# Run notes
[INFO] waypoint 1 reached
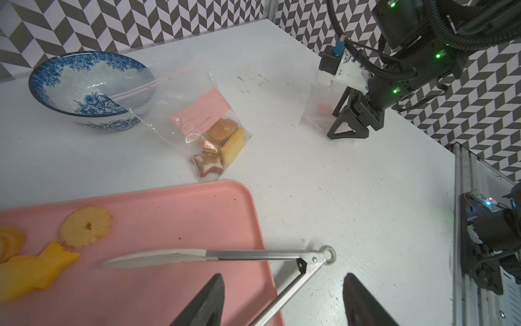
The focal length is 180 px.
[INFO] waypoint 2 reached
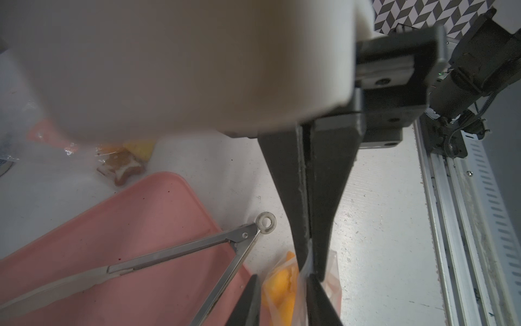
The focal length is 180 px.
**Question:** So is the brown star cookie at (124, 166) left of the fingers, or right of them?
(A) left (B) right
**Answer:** A

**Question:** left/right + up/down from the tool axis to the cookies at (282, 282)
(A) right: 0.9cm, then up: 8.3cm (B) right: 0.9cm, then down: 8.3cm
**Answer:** B

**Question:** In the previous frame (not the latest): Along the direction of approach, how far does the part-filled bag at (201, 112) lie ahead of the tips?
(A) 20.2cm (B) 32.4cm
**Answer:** A

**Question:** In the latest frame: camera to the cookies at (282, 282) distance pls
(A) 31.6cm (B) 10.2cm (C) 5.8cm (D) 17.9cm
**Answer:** D

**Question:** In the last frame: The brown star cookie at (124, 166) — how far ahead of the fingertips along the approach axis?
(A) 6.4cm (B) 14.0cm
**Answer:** B

